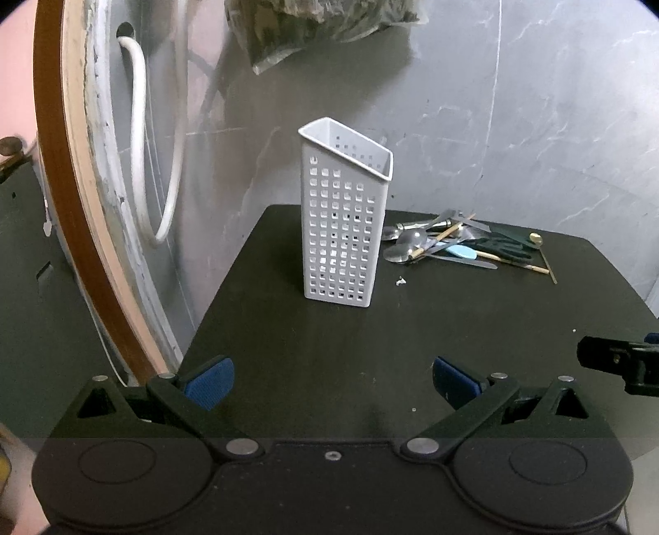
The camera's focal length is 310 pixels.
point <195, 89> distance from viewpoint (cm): 39.7
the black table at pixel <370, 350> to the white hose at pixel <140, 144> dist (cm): 35.1
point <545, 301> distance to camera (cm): 33.2
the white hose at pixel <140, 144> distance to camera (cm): 29.1
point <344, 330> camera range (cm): 28.8
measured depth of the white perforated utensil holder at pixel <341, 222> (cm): 26.3
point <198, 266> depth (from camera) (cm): 61.4
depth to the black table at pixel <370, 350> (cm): 26.9
